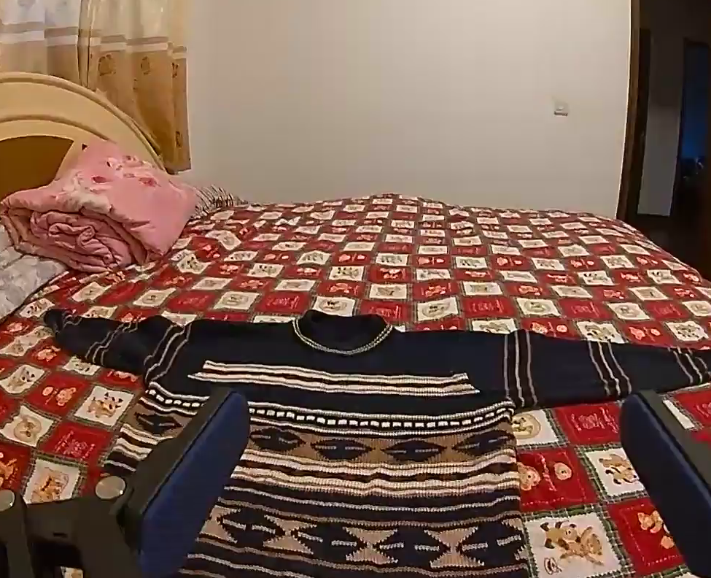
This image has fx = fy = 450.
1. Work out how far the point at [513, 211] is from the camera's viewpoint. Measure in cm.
161.2 cm or so.
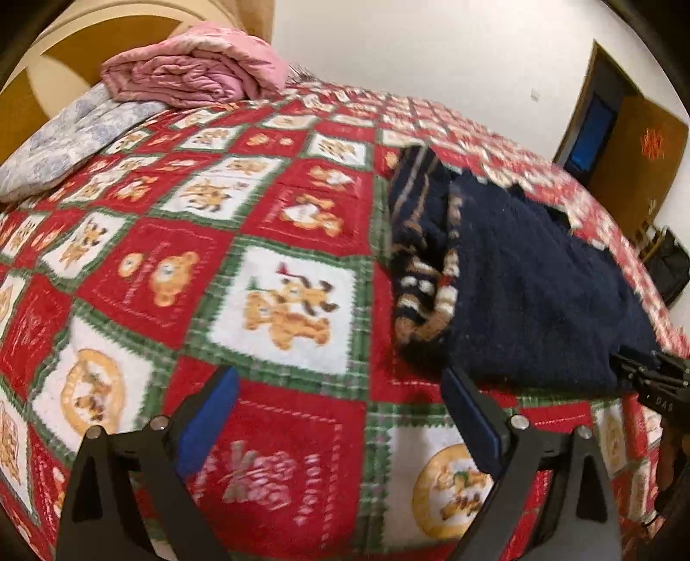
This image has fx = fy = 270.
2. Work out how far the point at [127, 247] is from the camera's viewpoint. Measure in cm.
14.6 cm or so.
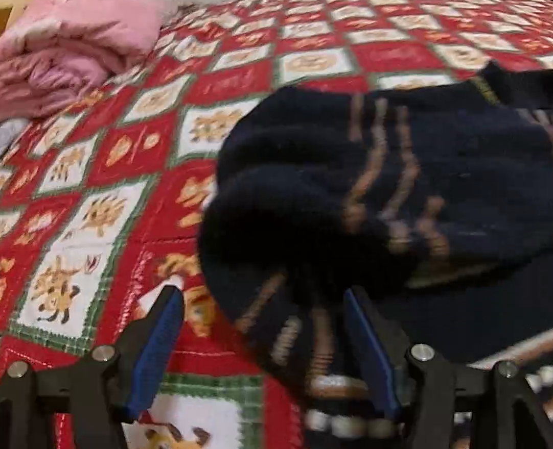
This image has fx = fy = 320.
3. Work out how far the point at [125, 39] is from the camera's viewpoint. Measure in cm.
45.2 cm or so.
